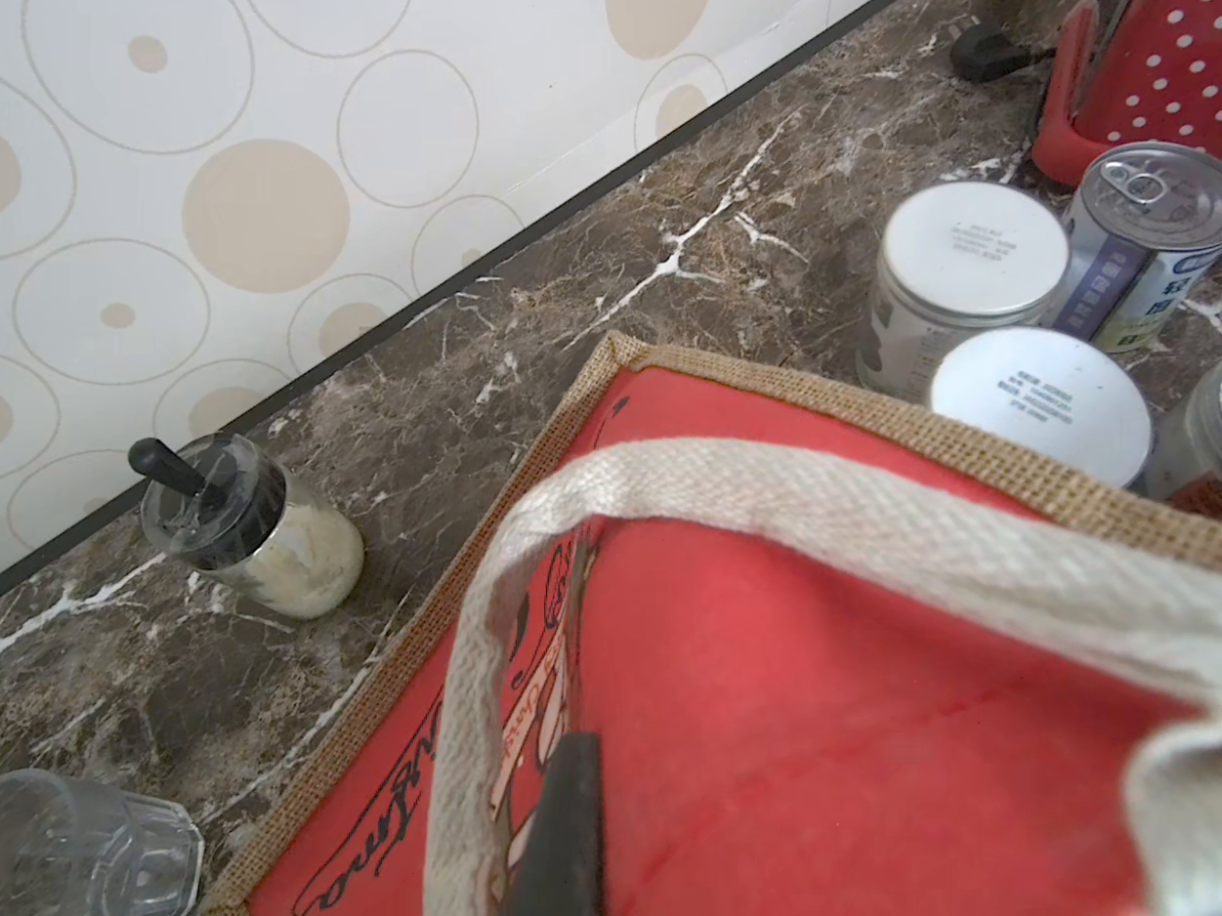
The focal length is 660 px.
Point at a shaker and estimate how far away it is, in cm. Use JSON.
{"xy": [228, 512], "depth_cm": 31.7}
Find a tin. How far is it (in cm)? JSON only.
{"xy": [1158, 206], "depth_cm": 34.2}
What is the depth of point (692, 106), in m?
0.589
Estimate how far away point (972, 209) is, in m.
0.337
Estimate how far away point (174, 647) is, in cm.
40.8
